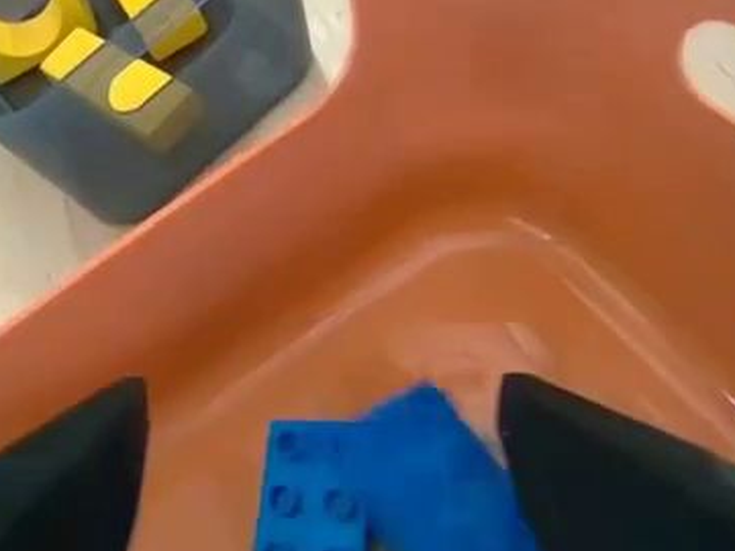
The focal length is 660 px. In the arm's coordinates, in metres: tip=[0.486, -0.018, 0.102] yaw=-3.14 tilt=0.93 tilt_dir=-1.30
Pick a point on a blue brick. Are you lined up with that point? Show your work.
Blue brick: at (425, 474)
Going straight down, the gripper lands at: (405, 492)
Gap right in the image ≈ 0.005 m
Gap up in the image ≈ 0.004 m
Image right, in the arm's axes = (cos(yaw), sin(yaw)) = (cos(-3.14), sin(-3.14)) = (-1.000, -0.002)
Image up, in the arm's axes = (-sin(yaw), cos(yaw)) = (0.002, -1.000)
Move = gap right · image right + gap up · image up = 0.005 · (-1.000, -0.002) + 0.004 · (0.002, -1.000) = (-0.005, -0.004) m
Target = tip + move = (0.486, -0.018) + (-0.005, -0.004) = (0.481, -0.022) m
Distance to move = √((-0.005)² + (-0.004)²) = 0.006 m
Lined up (within 0.02 m)? 0.006 < 0.02, so yes
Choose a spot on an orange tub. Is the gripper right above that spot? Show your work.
Orange tub: at (511, 215)
Going straight down, the gripper lands at: (405, 492)
Gap right in the image ≈ 0.040 m
Gap up in the image ≈ 0.089 m
Image right, in the arm's axes = (cos(yaw), sin(yaw)) = (cos(-3.14), sin(-3.14)) = (-1.000, -0.002)
Image up, in the arm's axes = (-sin(yaw), cos(yaw)) = (0.002, -1.000)
Move = gap right · image right + gap up · image up = 0.040 · (-1.000, -0.002) + 0.089 · (0.002, -1.000) = (-0.040, -0.089) m
Target = tip + move = (0.486, -0.018) + (-0.040, -0.089) = (0.446, -0.107) m
Distance to move = √((-0.040)² + (-0.089)²) = 0.098 m
Lined up (within 0.02 m)? 0.098 ≥ 0.02, so no
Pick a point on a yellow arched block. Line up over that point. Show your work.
Yellow arched block: at (9, 45)
Going straight down, the gripper lands at: (405, 492)
Gap right in the image ≈ -0.179 m
Gap up in the image ≈ 0.235 m
Image right, in the arm's axes = (cos(yaw), sin(yaw)) = (cos(-3.14), sin(-3.14)) = (-1.000, -0.002)
Image up, in the arm's axes = (-sin(yaw), cos(yaw)) = (0.002, -1.000)
Move = gap right · image right + gap up · image up = -0.179 · (-1.000, -0.002) + 0.235 · (0.002, -1.000) = (0.179, -0.235) m
Target = tip + move = (0.486, -0.018) + (0.179, -0.235) = (0.665, -0.253) m
Distance to move = √(0.179² + (-0.235)²) = 0.295 m
Lined up to begin with (within 0.02 m)? 0.295 ≥ 0.02, so no
